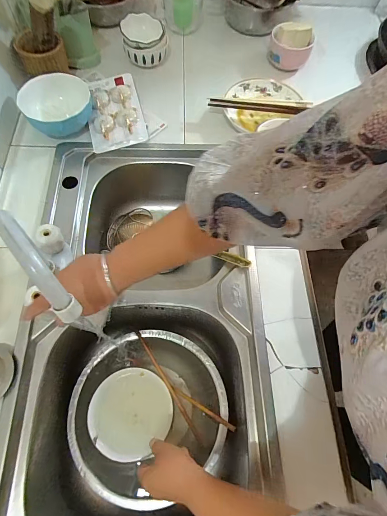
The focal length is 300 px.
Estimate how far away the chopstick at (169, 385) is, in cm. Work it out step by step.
Endpoints: (138, 331), (202, 445)
True size ≈ 24.7 cm
Size in pixels = √((202 − 138)² + (445 − 331)²) = 131 px
Distance from the camera = focal length × true size ÷ size in pixels = 300 × 24.7 ÷ 131 = 56.6 cm
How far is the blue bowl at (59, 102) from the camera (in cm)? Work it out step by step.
Endpoints: (16, 105), (92, 105)
True size ≈ 16.1 cm
Size in pixels = 92 − 16 = 76 px
Distance from the camera = focal length × true size ÷ size in pixels = 300 × 16.1 ÷ 76 = 63.6 cm
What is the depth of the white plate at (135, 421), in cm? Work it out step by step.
Endpoints: (130, 367), (130, 463)
True size ≈ 17.5 cm
Size in pixels = 463 − 367 = 96 px
Distance from the camera = focal length × true size ÷ size in pixels = 300 × 17.5 ÷ 96 = 54.7 cm
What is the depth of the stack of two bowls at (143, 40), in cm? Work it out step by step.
Endpoints: (143, 12), (144, 68)
True size ≈ 13.5 cm
Size in pixels = √((144 − 143)² + (68 − 12)²) = 56 px
Distance from the camera = focal length × true size ÷ size in pixels = 300 × 13.5 ÷ 56 = 72.3 cm
